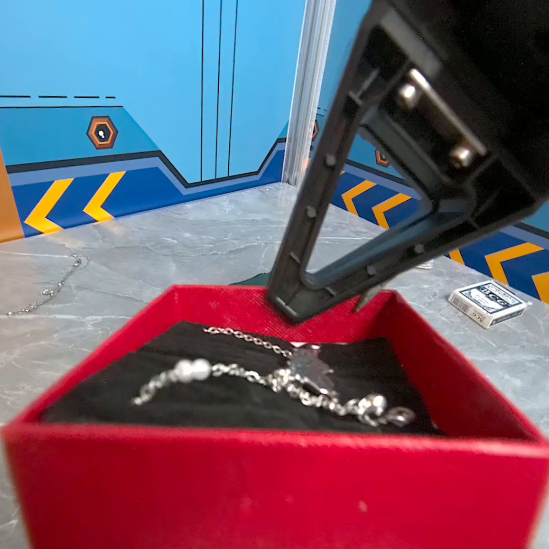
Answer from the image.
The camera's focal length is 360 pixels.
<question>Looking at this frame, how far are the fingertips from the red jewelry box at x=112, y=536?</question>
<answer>50 millimetres</answer>
